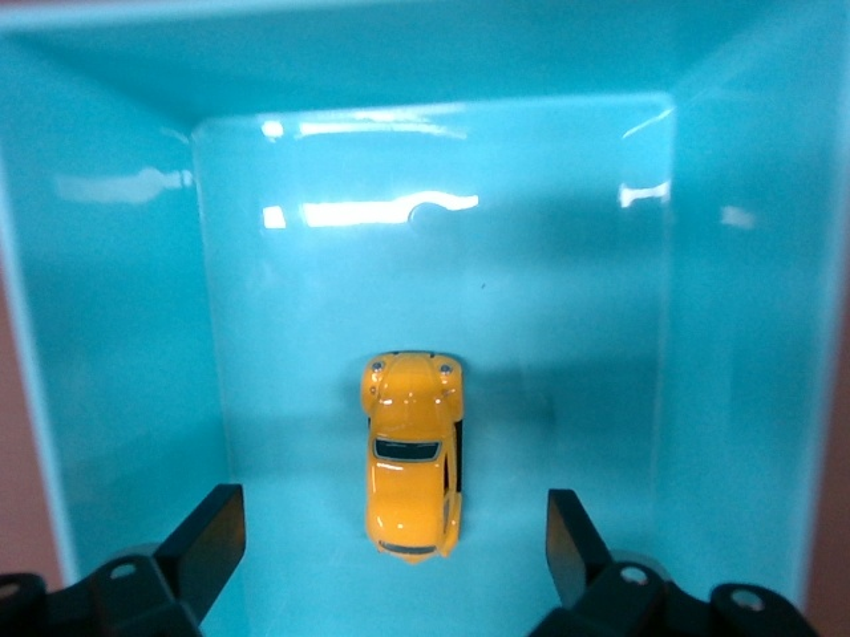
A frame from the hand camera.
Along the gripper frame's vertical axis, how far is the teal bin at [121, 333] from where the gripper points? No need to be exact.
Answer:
up by 6 centimeters
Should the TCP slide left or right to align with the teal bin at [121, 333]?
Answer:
left
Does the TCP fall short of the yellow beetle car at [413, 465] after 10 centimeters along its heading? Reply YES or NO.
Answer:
NO
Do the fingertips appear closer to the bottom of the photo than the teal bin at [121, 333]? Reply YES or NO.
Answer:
YES
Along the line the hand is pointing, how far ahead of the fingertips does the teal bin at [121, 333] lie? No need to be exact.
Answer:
3 centimeters
